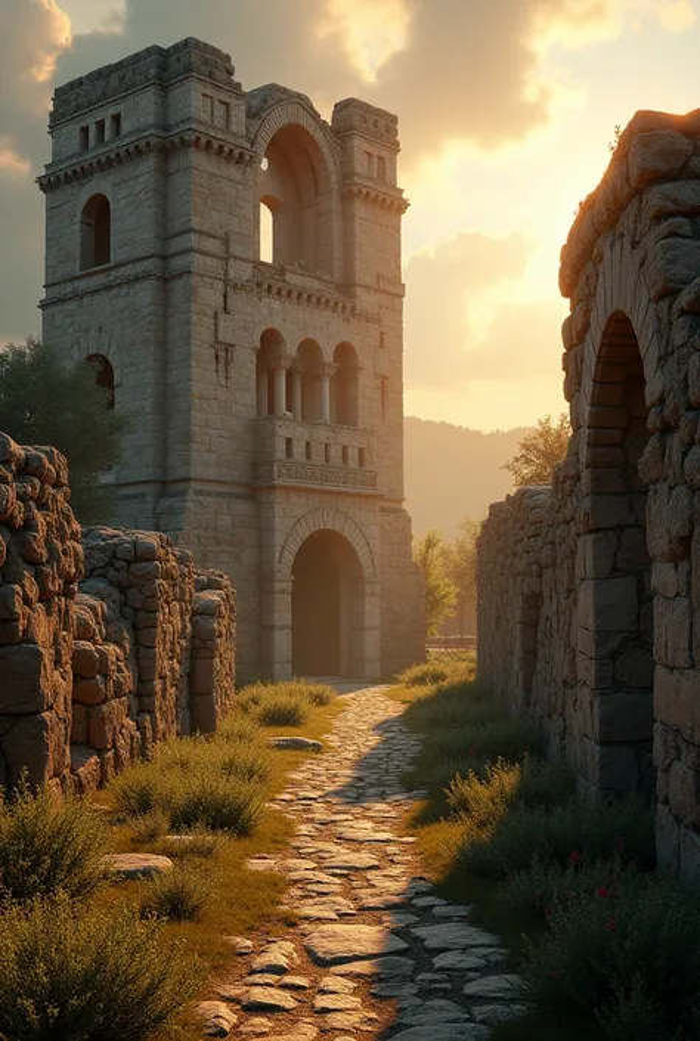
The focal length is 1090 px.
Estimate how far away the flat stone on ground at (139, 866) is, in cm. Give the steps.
Edges: (104, 866), (173, 866)
Physical span ≈ 39.4 cm
Span in the image = 173 - 104 = 69 px
Distance = focal length * physical span / span in the image = 1090 * 39.4 / 69 = 622.4 cm
